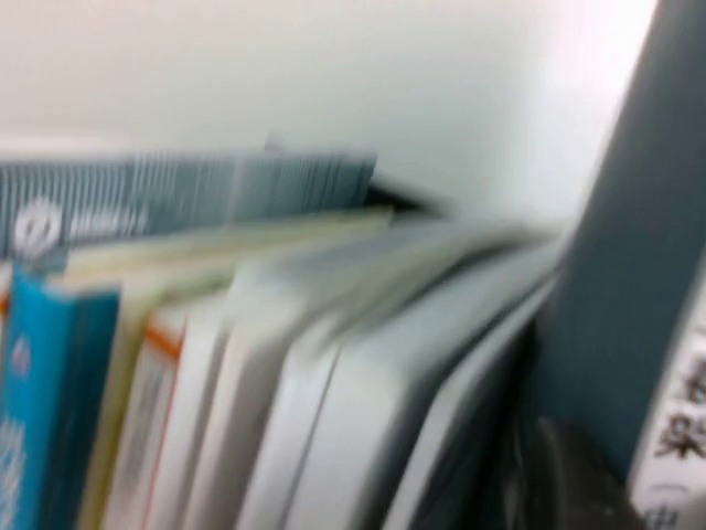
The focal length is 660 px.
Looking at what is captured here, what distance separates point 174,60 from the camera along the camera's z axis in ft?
1.47

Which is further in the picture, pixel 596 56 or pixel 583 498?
pixel 596 56

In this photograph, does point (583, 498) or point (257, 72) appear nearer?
point (583, 498)

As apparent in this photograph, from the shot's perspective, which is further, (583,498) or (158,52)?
(158,52)

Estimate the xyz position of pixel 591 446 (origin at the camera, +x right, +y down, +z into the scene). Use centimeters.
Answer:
(3.6, 2.5, 9.8)

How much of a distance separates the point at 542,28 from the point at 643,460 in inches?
17.35

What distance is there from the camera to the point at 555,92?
0.48 m

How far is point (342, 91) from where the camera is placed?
48.8 cm

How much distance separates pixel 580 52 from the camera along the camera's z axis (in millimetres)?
473

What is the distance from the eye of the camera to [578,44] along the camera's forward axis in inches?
18.60

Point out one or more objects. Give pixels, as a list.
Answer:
- book (617, 265)

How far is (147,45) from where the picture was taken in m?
0.44

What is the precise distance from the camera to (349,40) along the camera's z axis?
47.9 cm

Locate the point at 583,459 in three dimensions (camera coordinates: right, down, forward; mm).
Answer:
(33, 26, 94)

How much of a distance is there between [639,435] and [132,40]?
42.1 cm

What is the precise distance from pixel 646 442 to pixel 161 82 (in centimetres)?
41.7

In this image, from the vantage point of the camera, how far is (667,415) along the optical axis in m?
0.09

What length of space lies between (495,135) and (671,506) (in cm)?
42.9
